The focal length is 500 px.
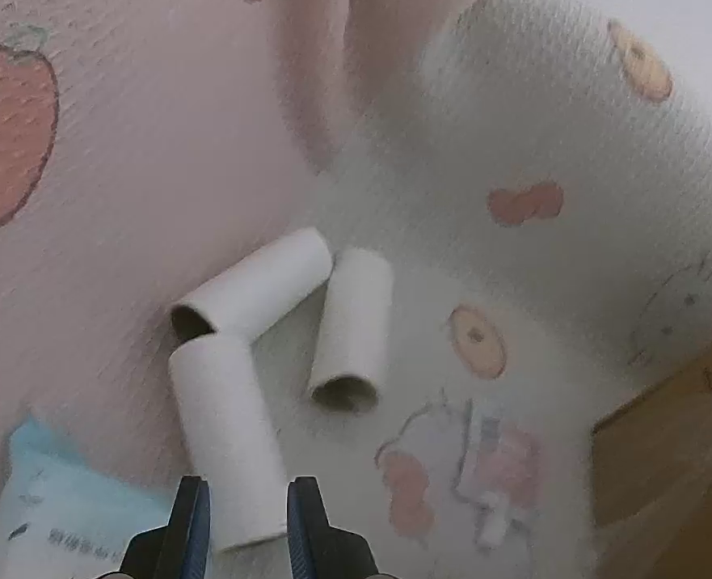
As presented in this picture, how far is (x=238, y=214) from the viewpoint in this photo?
0.309 m

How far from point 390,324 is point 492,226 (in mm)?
137

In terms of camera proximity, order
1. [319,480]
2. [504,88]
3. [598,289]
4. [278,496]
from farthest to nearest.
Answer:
[598,289], [504,88], [319,480], [278,496]

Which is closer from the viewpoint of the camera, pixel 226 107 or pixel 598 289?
pixel 226 107

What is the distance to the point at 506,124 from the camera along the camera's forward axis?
34.2 centimetres

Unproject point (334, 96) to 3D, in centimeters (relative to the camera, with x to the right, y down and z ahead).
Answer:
(-1.0, -13.9, 33.9)

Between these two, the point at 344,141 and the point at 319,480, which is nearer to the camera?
the point at 319,480

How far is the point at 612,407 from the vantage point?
0.388 meters

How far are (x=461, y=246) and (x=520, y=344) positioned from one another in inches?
3.64

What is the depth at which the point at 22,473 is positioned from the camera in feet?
0.475

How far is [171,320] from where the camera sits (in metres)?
0.263

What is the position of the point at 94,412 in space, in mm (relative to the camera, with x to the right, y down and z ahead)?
(-127, 58, 214)

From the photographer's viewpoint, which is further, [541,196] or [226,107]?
[541,196]

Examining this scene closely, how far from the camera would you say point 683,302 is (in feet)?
1.288

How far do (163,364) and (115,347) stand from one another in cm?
2.9

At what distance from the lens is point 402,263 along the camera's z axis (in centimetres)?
38.3

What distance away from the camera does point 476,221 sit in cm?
39.8

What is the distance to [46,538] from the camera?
0.436ft

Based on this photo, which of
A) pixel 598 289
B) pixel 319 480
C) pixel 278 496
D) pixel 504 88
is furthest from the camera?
pixel 598 289

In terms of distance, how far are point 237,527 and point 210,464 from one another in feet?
0.104

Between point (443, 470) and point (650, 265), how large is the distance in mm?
268

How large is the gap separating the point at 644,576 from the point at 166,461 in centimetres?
32.0

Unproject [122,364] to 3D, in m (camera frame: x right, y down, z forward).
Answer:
(-0.120, 0.037, 0.235)
